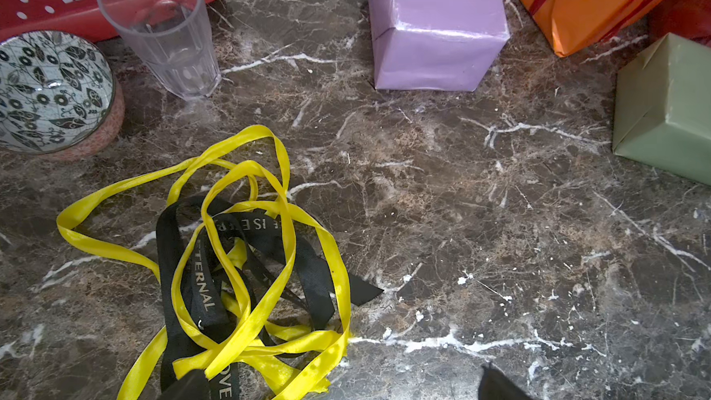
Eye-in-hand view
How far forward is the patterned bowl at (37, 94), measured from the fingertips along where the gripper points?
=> Close to 23.8 centimetres.
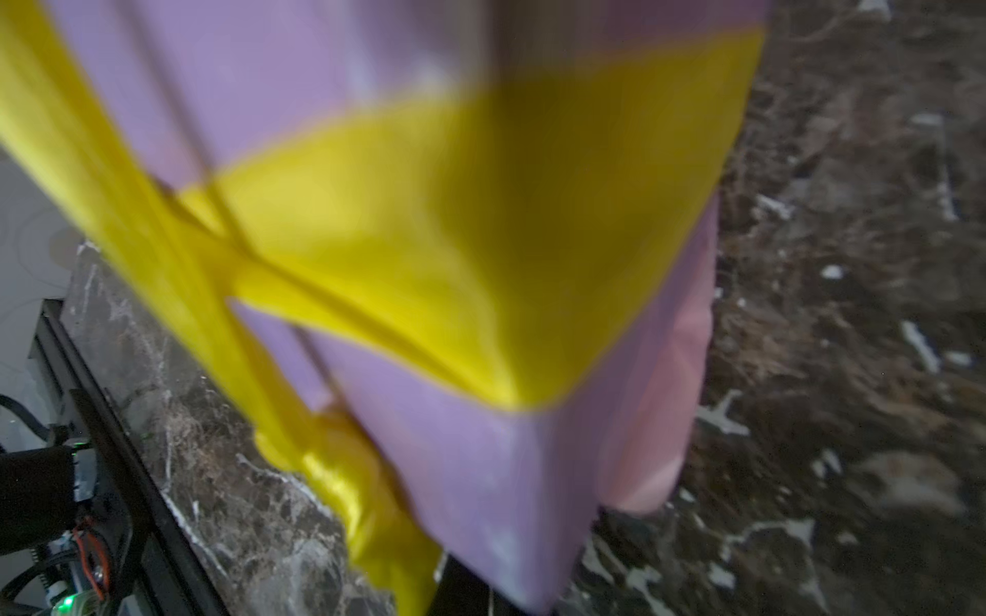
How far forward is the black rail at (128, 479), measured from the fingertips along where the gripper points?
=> Close to 10.3 centimetres.
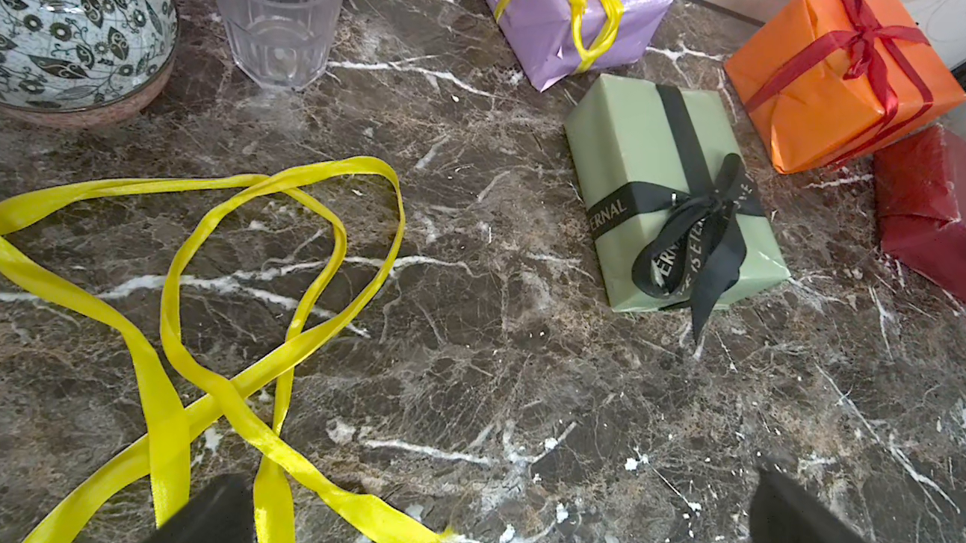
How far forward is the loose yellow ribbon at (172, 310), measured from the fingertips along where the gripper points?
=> Close to 17.4 centimetres.
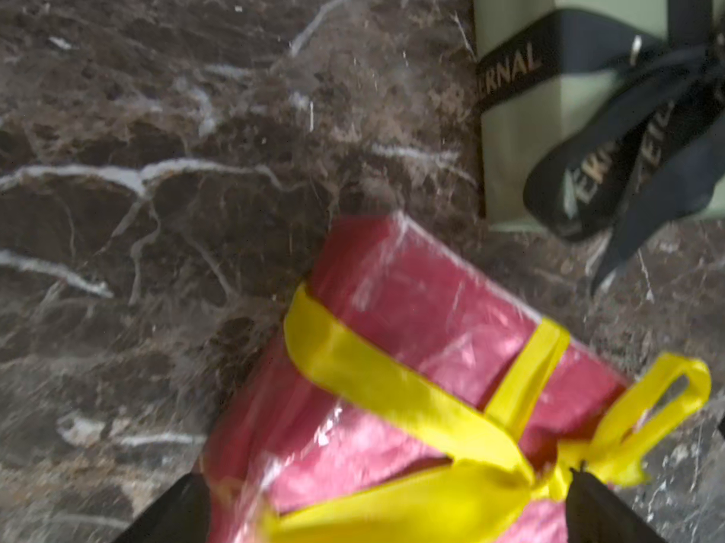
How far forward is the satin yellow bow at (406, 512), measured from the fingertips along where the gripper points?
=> Close to 2.1 centimetres.
